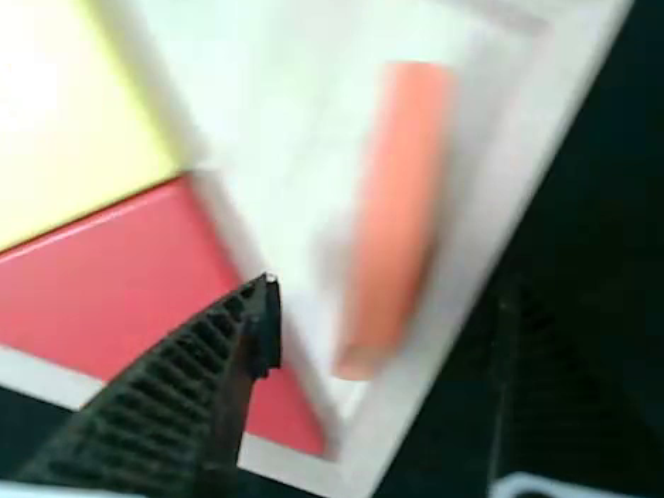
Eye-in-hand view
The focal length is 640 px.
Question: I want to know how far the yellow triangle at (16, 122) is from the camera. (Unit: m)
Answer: roughly 0.121 m

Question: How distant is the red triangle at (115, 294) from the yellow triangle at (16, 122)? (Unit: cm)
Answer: roughly 3.9 cm

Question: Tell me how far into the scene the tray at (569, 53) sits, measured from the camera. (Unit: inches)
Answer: roughly 4.5 in

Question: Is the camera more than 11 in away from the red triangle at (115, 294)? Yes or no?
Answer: no

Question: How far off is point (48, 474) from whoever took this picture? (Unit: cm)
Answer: roughly 8.3 cm

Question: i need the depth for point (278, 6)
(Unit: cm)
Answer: roughly 11.3 cm

